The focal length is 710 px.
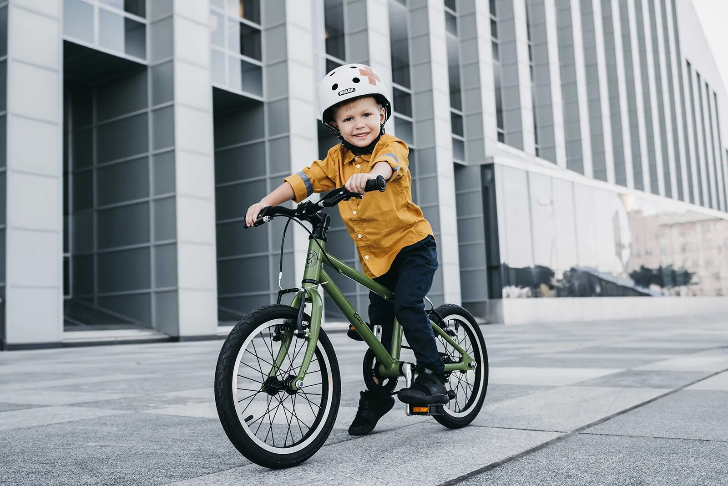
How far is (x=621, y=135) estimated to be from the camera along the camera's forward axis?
1588 inches

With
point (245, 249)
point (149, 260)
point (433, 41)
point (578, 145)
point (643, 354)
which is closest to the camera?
point (643, 354)

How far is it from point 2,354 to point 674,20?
54.1 metres

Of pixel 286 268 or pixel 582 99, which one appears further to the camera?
pixel 582 99

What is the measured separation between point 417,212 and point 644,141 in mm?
43908

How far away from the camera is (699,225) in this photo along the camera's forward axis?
40.2 meters

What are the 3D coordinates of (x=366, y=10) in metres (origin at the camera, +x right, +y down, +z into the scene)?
(0.09, -7.06, 21.61)

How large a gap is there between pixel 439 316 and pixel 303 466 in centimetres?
125

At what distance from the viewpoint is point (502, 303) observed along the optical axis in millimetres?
24750

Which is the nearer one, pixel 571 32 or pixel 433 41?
pixel 433 41

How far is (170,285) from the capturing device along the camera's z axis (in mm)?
15289

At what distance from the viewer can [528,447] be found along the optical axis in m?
2.97

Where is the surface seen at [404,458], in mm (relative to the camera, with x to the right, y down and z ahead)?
(161, 862, 2852)

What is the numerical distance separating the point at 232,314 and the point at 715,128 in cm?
6166

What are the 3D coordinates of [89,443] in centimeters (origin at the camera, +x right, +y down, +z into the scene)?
(-126, 92, 327)

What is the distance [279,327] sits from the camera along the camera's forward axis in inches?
112

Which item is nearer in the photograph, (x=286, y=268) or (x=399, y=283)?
(x=399, y=283)

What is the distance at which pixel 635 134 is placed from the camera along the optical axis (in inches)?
1694

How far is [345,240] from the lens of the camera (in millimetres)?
22938

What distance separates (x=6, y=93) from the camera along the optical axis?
42.2 ft

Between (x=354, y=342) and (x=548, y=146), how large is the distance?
2211 cm

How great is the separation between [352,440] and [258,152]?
15879 millimetres

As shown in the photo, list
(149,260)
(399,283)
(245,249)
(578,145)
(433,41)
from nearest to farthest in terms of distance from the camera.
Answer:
(399,283) → (149,260) → (245,249) → (433,41) → (578,145)
